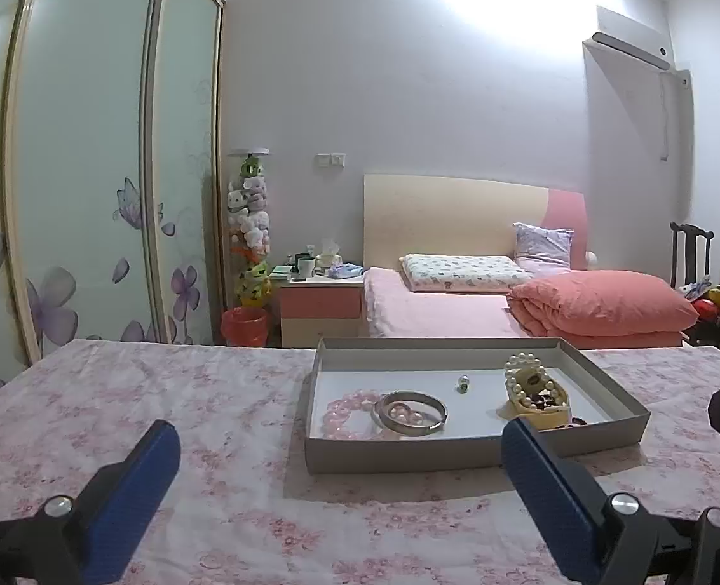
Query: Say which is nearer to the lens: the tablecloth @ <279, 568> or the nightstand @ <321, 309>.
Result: tablecloth
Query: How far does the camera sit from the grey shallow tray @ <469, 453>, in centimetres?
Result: 27.5
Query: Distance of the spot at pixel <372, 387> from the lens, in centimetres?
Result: 41.6
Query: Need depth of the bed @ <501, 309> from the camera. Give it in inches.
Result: 65.8
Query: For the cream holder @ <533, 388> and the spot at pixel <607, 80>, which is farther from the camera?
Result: spot at pixel <607, 80>
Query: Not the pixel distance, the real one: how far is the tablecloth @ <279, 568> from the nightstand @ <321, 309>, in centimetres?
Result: 187.3
